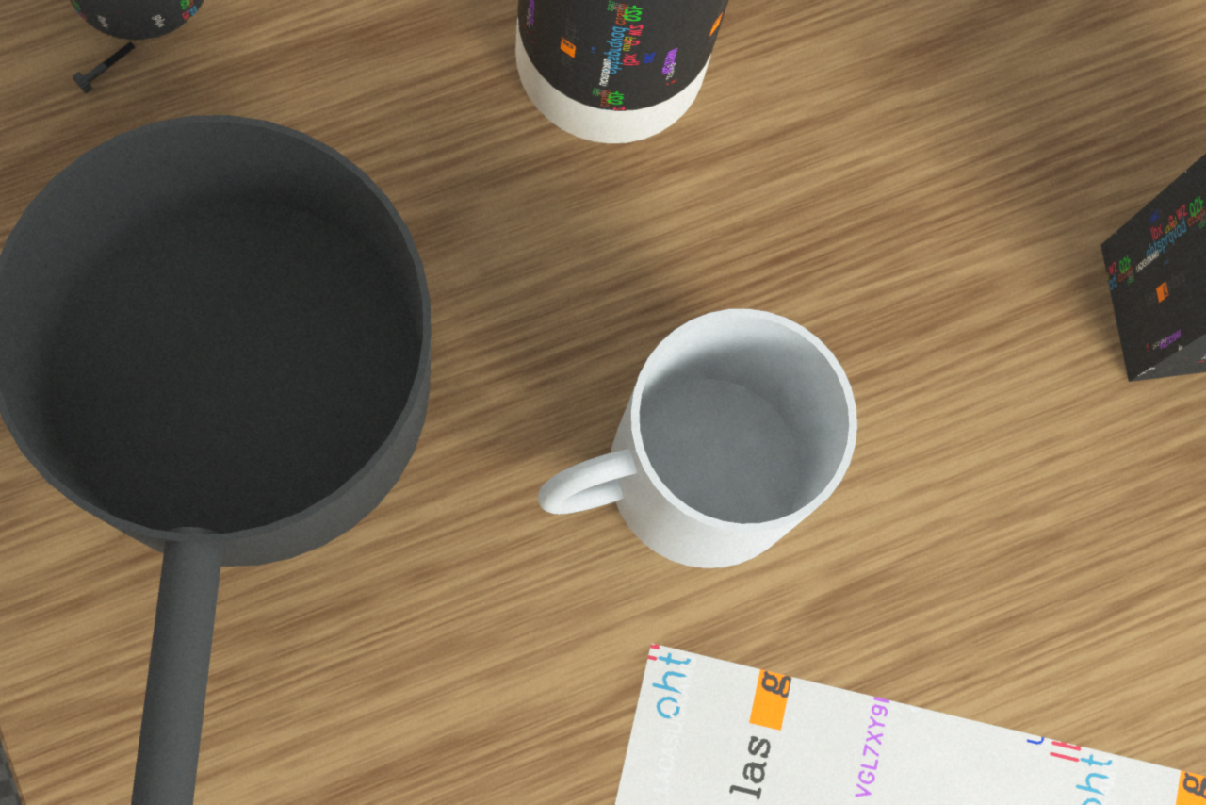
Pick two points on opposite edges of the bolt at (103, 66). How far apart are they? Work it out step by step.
True span ≈ 3.0 cm
Edge pixels: (79, 85), (133, 44)
Span in the image = sqrt((133 - 79)^2 + (85 - 44)^2) = 68 px
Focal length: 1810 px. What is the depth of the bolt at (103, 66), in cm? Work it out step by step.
Depth = focal length * true span / span in the image = 1810 * 3.0 / 68 = 79.9 cm
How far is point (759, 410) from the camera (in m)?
0.799
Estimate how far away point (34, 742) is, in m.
0.751
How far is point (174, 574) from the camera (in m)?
0.675
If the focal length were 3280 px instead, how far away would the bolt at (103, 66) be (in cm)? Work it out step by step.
Depth = focal length * true span / span in the image = 3280 * 3.0 / 68 = 144.7 cm
